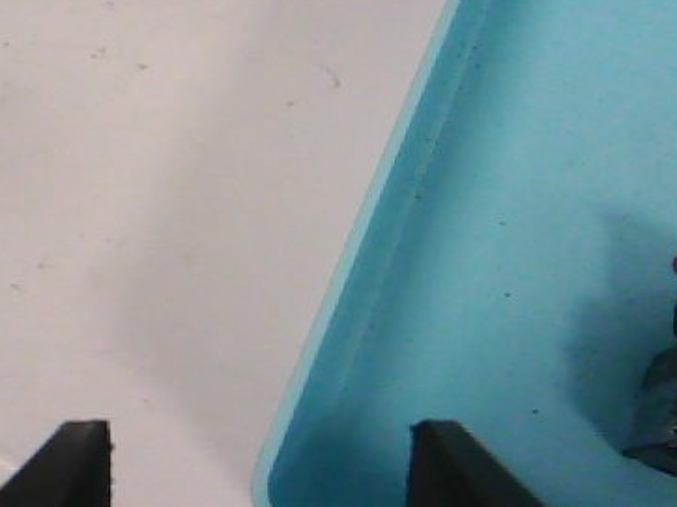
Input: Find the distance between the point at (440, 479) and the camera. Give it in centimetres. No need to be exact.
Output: 10 cm
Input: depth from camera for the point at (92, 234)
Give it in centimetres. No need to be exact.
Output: 37 cm
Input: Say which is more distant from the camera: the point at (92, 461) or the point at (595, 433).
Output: The point at (595, 433)
